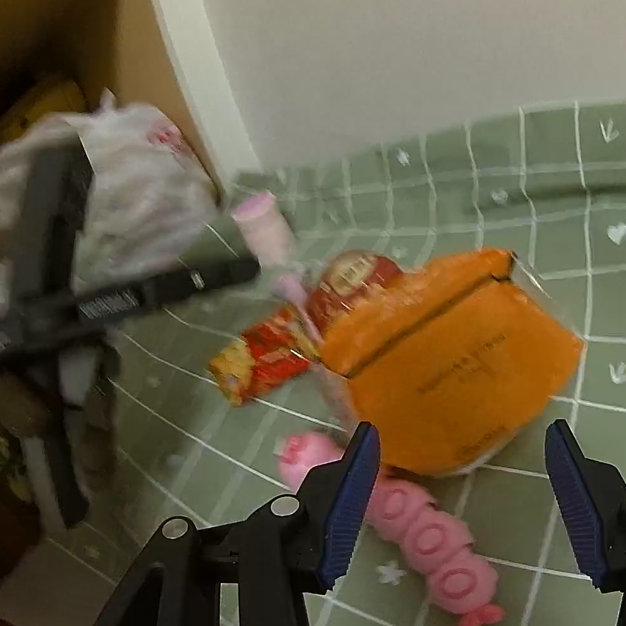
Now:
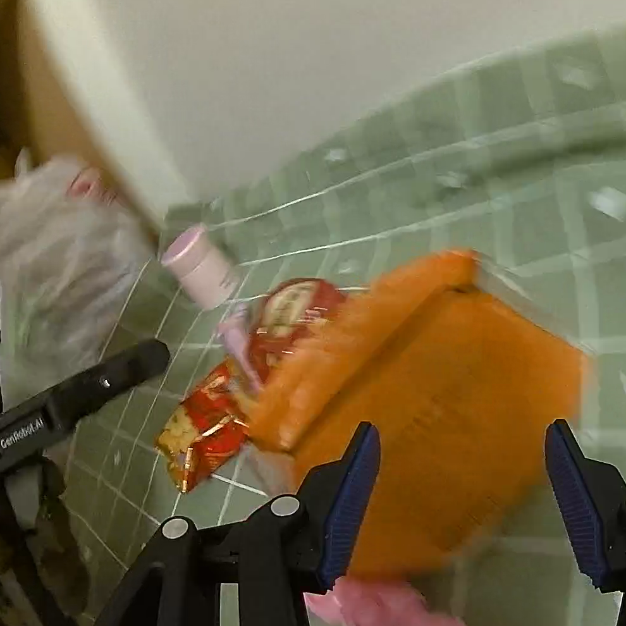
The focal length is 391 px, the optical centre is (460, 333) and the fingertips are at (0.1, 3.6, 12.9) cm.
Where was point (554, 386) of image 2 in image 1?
[557, 361]
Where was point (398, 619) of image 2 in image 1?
[413, 510]
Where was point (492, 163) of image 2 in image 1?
[531, 188]
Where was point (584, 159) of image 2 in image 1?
[605, 198]
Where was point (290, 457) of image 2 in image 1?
[346, 379]
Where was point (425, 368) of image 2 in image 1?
[465, 330]
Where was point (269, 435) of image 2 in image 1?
[333, 360]
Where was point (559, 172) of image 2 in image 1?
[584, 205]
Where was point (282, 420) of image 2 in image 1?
[344, 352]
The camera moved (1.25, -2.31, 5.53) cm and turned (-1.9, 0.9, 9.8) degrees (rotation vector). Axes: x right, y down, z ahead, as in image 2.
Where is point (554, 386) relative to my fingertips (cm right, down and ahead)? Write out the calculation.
Match in image 1: (557, 361)
Lens distortion: small
With the camera's turn undone = (557, 361) rotated by (1.9, -0.9, -9.8) degrees = (553, 332)
Parallax in y = 332 − 386 = -54 px
Pixels from centre = 332 − 333 = -1 px
Depth = (focal length × move down − pixels from centre × move ahead) ÷ parallax = (391 × (-2.31) − (-1) × 5.53) ÷ (-54) = (-903.21 − (-5.53)) ÷ (-54) = -897.68 ÷ (-54) = 16.6 cm
Right of the camera = (x − centre x) × depth ÷ focal length = (554 − 460) × 16.6 ÷ 391 = 4.0 cm
Down from the camera = (y − centre y) × depth ÷ focal length = (386 − 333) × 16.6 ÷ 391 = 2.3 cm
From the fingertips = (right, down, depth) − fingertips = (4.0, 2.3, 16.6) − (0.1, 3.6, 12.9) = (3.9, -1.3, 3.7) cm
Would closing now pinch that exact spot? no
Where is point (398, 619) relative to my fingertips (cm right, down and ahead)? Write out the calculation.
Match in image 1: (413, 510)
Lens distortion: too large to triangulate
Depth ≈ 11.3 cm
Right of the camera ≈ -2.3 cm
Down from the camera ≈ 10.5 cm
From the fingertips = (right, down, depth) − fingertips = (-2.3, 10.5, 11.3) − (0.1, 3.6, 12.9) = (-2.4, 6.9, -1.6) cm
Would closing now pinch that exact spot? no
